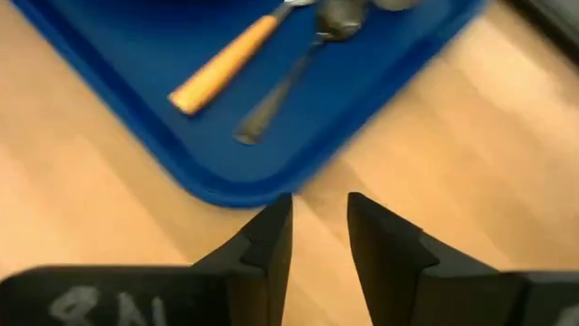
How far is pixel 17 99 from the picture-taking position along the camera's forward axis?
0.24m

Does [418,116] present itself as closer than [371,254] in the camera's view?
No

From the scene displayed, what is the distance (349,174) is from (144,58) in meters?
0.19

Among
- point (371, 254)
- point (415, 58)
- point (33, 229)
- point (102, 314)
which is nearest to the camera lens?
point (102, 314)

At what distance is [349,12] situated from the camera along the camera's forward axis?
0.878ft

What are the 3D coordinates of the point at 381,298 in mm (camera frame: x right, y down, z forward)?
(24, 35, 78)

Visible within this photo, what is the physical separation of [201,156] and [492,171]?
24.6cm

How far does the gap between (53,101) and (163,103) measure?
0.09 metres

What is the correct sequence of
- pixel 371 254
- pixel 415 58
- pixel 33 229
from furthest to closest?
pixel 415 58 > pixel 33 229 > pixel 371 254

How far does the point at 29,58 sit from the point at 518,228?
42.8 centimetres

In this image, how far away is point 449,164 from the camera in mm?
257

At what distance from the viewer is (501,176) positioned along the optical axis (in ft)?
0.85

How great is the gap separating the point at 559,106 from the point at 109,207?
40.1 centimetres

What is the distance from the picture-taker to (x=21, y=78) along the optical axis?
0.787 feet

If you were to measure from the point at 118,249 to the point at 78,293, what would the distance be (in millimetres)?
215

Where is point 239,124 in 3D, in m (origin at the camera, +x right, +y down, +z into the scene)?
(-0.040, -0.031, 0.244)

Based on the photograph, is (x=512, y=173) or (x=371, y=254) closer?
(x=371, y=254)

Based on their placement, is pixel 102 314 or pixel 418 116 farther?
pixel 418 116

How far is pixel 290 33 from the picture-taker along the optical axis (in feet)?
0.88

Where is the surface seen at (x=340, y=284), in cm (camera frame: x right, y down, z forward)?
(3.8, 9.2, 22.6)

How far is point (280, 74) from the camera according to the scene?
25.8cm

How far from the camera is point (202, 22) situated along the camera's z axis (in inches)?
10.26

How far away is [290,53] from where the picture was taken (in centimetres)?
26.3
